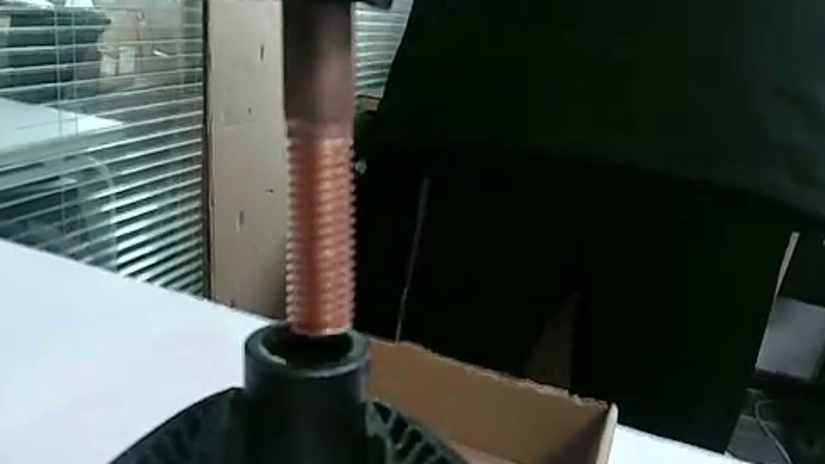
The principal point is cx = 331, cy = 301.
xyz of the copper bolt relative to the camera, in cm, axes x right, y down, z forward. (-0.1, -3.3, 11.6)
